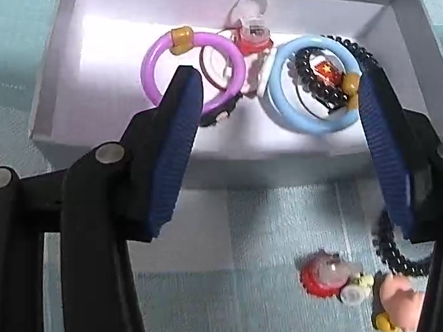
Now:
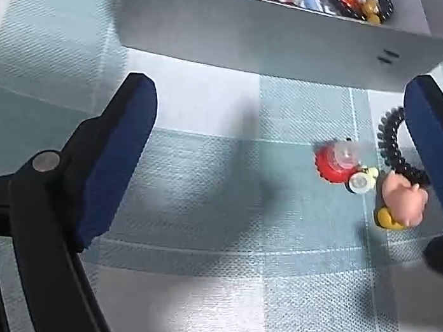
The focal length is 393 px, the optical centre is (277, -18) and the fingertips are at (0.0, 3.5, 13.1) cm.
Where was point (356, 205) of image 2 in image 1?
[350, 318]
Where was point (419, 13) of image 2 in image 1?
[410, 75]
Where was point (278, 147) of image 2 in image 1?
[256, 271]
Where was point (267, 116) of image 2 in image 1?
[239, 237]
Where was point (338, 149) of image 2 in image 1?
[325, 260]
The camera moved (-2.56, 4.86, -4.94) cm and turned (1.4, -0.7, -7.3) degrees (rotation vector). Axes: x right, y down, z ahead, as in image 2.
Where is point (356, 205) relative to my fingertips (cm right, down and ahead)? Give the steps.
In image 1: (350, 318)
Lens distortion: too large to triangulate
Estimated depth ≈ 18.2 cm
Right of the camera ≈ 4.2 cm
Down from the camera ≈ 11.9 cm
From the fingertips = (right, down, depth) − fingertips = (4.2, 11.9, 18.2) − (0.0, 3.5, 13.1) = (4.2, 8.4, 5.1) cm
Would the fingertips close on that exact spot? no
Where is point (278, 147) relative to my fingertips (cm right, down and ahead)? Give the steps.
In image 1: (256, 271)
Lens distortion: too large to triangulate
Estimated depth ≈ 19.1 cm
Right of the camera ≈ 0.0 cm
Down from the camera ≈ 8.6 cm
From the fingertips = (right, down, depth) − fingertips = (0.0, 8.6, 19.1) − (0.0, 3.5, 13.1) = (0.0, 5.1, 6.0) cm
Would the fingertips close on that exact spot? no
